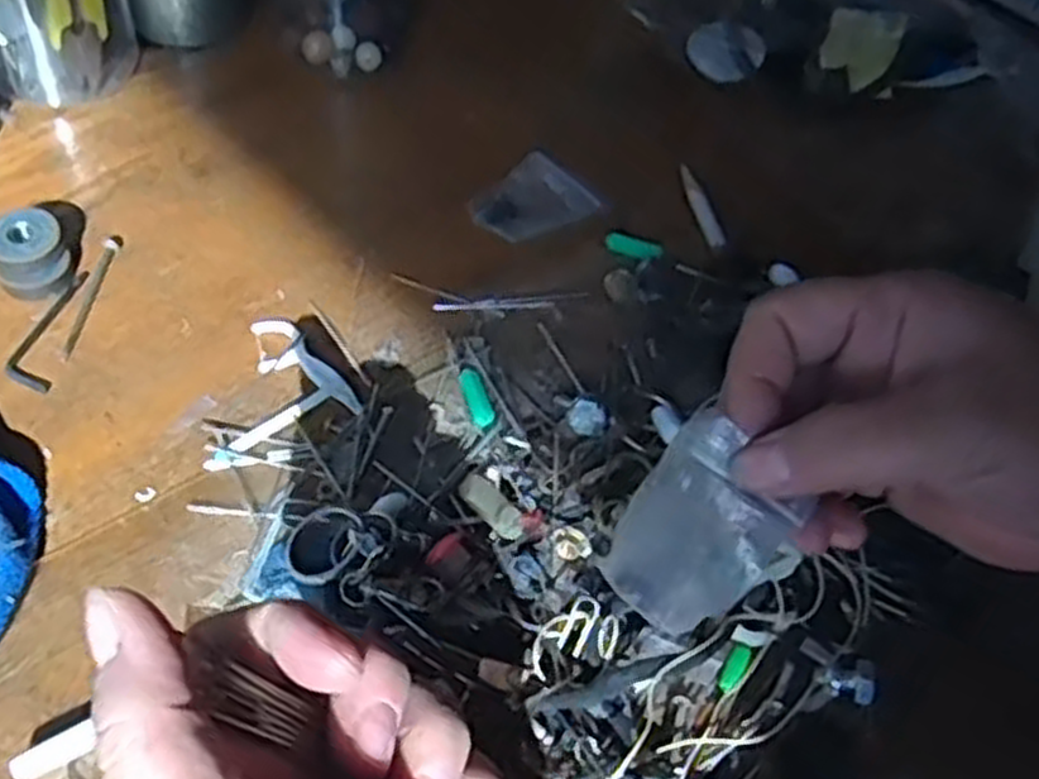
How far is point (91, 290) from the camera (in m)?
0.398
